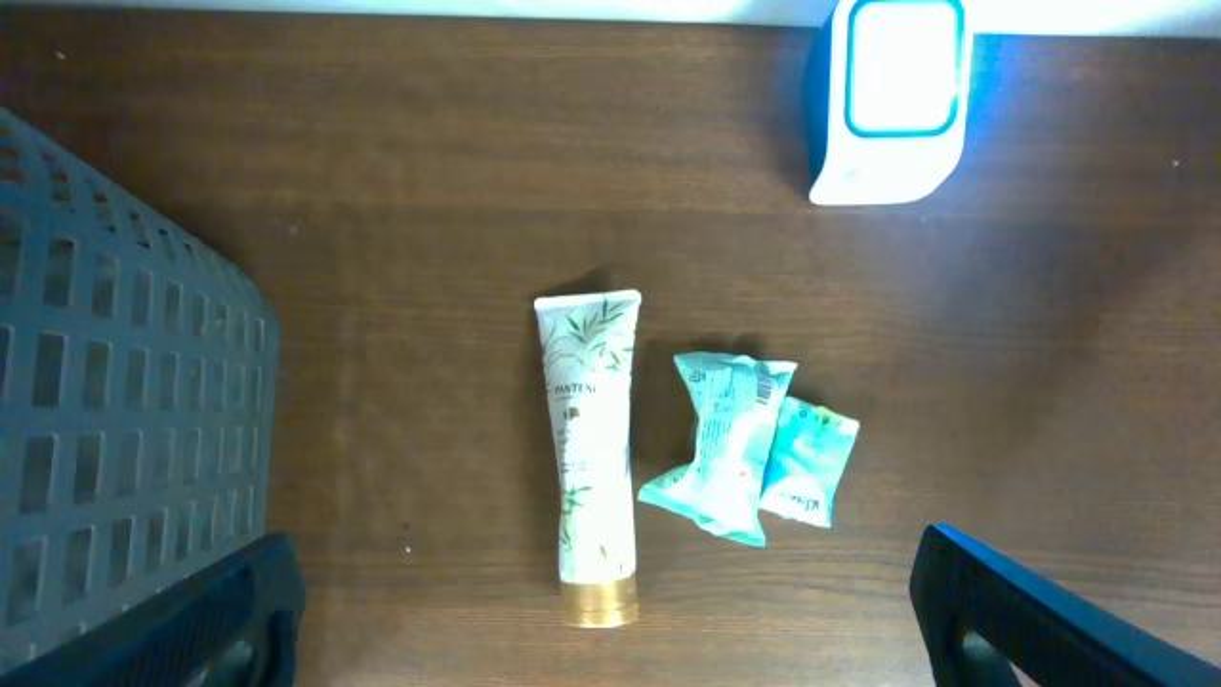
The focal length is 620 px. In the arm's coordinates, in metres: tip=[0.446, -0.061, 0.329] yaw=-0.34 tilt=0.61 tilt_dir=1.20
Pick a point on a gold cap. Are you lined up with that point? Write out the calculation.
Gold cap: pixel (600, 603)
Spot straight below the gripper: (599, 469)
Offset right in the image ~ 0.001 m
Offset up in the image ~ -0.081 m
Image right, in the arm's axes = (cos(yaw), sin(yaw)) = (cos(-0.34), sin(-0.34)) = (0.943, -0.333)
Image up, in the arm's axes = (-sin(yaw), cos(yaw)) = (0.333, 0.943)
Move = offset right * image right + offset up * image up = 0.001 * (0.943, -0.333) + (-0.081) * (0.333, 0.943) = (-0.026, -0.077) m
Goal = tip + move = (0.446, -0.061) + (-0.026, -0.077) = (0.420, -0.138) m
Length of the move = sqrt((-0.026)**2 + (-0.077)**2) = 0.081 m
Lined up (within 0.02 m)? 0.081 >= 0.02, so no
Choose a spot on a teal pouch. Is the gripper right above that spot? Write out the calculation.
Teal pouch: pixel (706, 489)
Spot straight below the gripper: (599, 469)
Offset right in the image ~ 0.067 m
Offset up in the image ~ -0.011 m
Image right, in the arm's axes = (cos(yaw), sin(yaw)) = (cos(-0.34), sin(-0.34)) = (0.943, -0.333)
Image up, in the arm's axes = (-sin(yaw), cos(yaw)) = (0.333, 0.943)
Move = offset right * image right + offset up * image up = 0.067 * (0.943, -0.333) + (-0.011) * (0.333, 0.943) = (0.060, -0.033) m
Goal = tip + move = (0.446, -0.061) + (0.060, -0.033) = (0.506, -0.094) m
Length of the move = sqrt(0.060**2 + (-0.033)**2) = 0.068 m
Lined up (within 0.02 m)? 0.068 >= 0.02, so no
